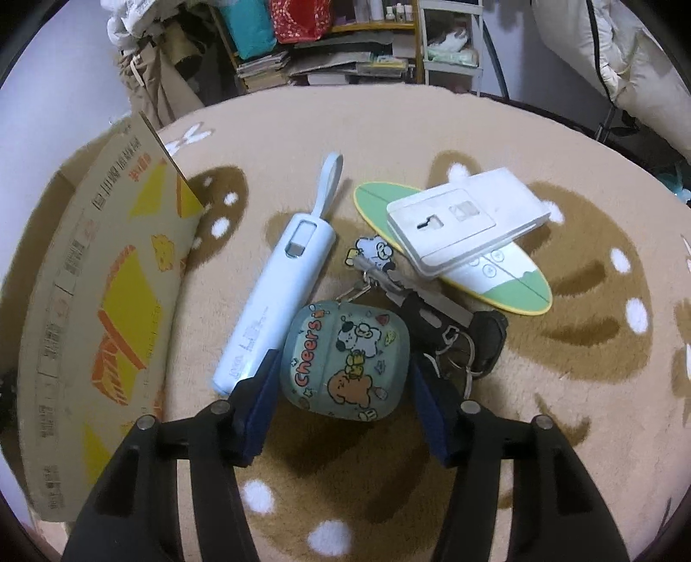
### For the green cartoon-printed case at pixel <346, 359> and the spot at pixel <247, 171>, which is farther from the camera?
spot at pixel <247, 171>

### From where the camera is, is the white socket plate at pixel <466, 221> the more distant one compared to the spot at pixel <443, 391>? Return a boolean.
True

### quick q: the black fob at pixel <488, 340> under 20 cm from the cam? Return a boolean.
True

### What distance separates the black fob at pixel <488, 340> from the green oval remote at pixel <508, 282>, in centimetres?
3.7

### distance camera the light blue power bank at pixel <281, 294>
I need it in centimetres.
13.1

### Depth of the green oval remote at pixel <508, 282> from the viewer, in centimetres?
12.9

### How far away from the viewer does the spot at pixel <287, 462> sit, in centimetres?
11.5

